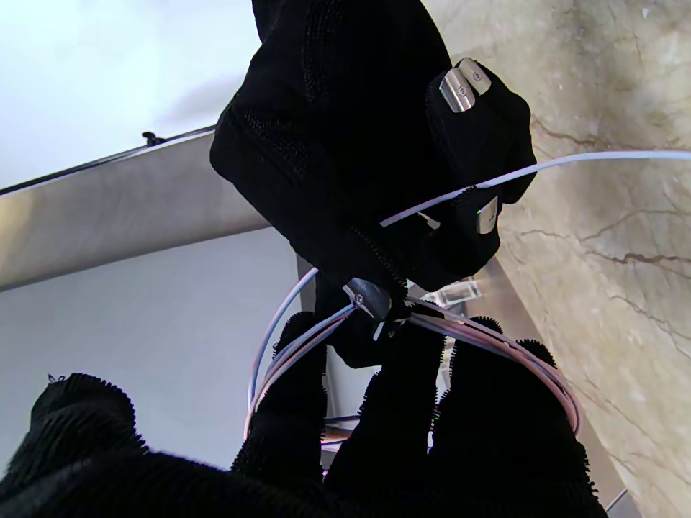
Tell me which of pixel x=651, y=145 and pixel x=107, y=58 is more distant from the lens. Answer in a sentence.
From the camera's viewpoint, the farther of pixel x=651, y=145 and pixel x=107, y=58 is pixel x=107, y=58.

Tell me which of pixel x=1, y=26 and pixel x=605, y=189 is more distant from the lens. Answer in a sentence.
From the camera's viewpoint, the farther of pixel x=1, y=26 and pixel x=605, y=189 is pixel x=1, y=26.

Tell me which of pixel x=169, y=355 and pixel x=538, y=310 is more distant from the lens. Answer in a sentence.
From the camera's viewpoint, the farther of pixel x=169, y=355 and pixel x=538, y=310 is pixel x=169, y=355.

depth of pixel x=619, y=55
Answer in a sentence.
Pixel x=619, y=55 sits 23.0 centimeters from the camera.

Pixel x=651, y=145 from pixel x=107, y=58, distance? Answer in a sentence.
The segment joining pixel x=651, y=145 and pixel x=107, y=58 has a length of 161.7 centimeters.

